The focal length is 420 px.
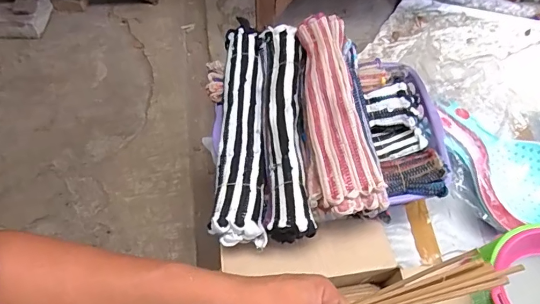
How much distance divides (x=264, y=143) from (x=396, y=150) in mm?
284

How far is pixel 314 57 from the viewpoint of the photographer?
2.515 ft

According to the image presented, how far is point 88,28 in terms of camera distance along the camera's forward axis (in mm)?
1739

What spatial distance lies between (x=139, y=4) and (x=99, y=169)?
30.90 inches

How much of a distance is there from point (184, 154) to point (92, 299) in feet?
3.91

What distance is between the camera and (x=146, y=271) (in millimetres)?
319

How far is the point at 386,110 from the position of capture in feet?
2.74

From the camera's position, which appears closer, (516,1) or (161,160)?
(161,160)

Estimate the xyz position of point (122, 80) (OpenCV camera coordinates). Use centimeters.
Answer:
(-57.1, -27.5, 161.8)

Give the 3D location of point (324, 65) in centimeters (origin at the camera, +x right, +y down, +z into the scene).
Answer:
(9.7, -15.4, 74.6)

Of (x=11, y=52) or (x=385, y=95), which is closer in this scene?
(x=385, y=95)

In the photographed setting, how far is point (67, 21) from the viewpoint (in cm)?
175.3

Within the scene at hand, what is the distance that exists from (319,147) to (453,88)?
1.117 feet

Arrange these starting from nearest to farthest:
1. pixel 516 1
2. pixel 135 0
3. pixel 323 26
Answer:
pixel 323 26 → pixel 516 1 → pixel 135 0

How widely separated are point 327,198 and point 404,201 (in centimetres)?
19.8

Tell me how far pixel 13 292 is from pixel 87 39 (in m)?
1.64

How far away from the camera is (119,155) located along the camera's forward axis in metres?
1.47

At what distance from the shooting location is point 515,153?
2.719 feet

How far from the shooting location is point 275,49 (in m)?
0.80

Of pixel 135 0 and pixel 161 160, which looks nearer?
pixel 161 160

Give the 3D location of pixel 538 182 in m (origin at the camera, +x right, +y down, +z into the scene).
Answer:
(0.524, 0.059, 0.817)

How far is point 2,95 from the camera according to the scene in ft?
5.14

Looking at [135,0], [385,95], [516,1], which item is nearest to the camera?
[385,95]
